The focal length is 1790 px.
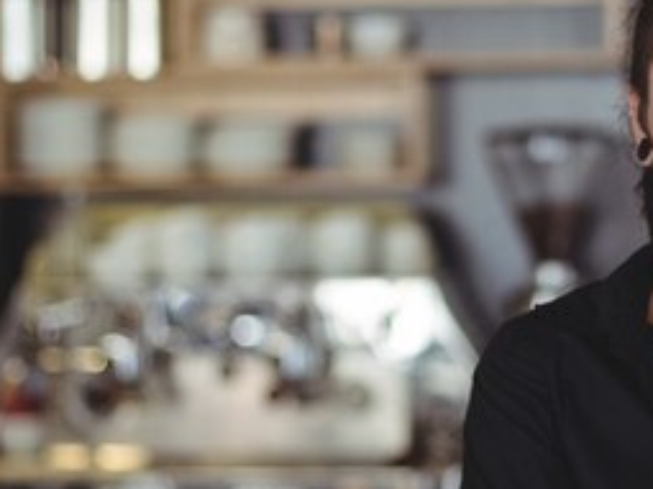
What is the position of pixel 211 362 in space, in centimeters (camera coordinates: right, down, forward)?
(-27, 28, 427)

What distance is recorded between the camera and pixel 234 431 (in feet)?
14.0

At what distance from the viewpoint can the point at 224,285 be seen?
442cm

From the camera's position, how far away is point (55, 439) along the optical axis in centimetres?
427

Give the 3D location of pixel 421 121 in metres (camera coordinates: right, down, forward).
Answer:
(0.23, -0.30, 4.43)

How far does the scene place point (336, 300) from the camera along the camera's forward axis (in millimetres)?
4298

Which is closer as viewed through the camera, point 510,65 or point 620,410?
point 620,410

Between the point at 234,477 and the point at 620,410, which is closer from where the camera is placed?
the point at 620,410

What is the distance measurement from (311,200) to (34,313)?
2.74 ft

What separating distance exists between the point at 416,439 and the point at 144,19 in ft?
4.33

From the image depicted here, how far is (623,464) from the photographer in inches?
62.7

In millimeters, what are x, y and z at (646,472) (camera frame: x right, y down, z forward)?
(287, 204, 1584)

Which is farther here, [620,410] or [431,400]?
[431,400]

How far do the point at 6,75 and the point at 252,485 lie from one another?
4.34ft

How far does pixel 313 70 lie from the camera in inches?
175

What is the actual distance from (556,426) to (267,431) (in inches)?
104

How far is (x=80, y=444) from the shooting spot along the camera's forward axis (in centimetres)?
426

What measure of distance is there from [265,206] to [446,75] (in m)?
0.59

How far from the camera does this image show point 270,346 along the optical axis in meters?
4.22

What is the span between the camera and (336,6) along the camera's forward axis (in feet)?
15.6

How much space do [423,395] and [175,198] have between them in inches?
40.4
